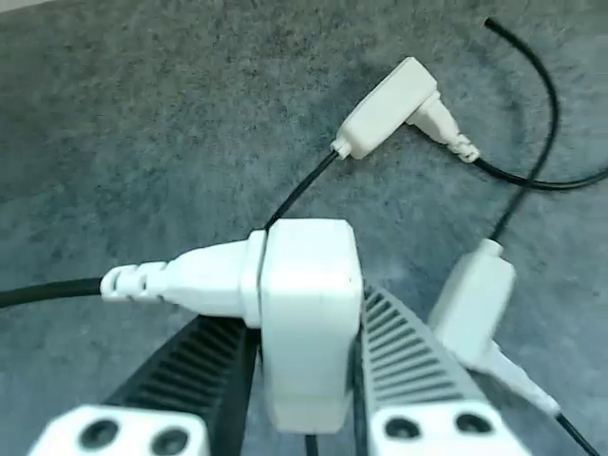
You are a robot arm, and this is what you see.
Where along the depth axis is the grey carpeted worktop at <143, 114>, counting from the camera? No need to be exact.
0.25 m
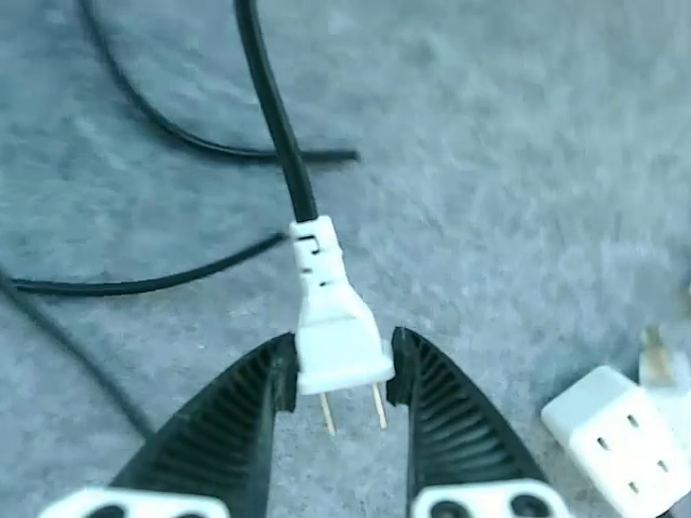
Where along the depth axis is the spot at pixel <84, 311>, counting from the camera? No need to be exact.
0.16 m
